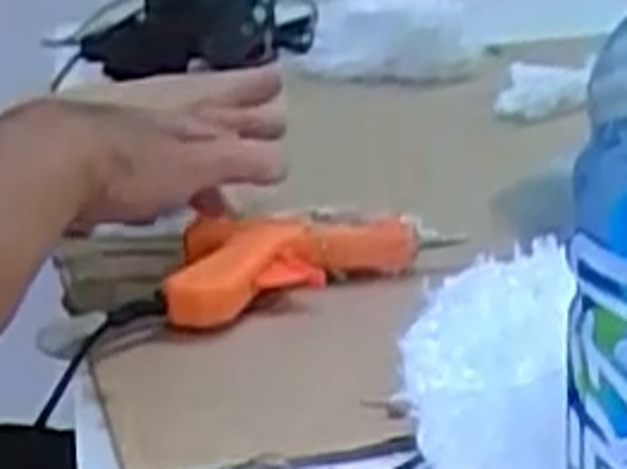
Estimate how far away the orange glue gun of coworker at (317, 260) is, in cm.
72.1
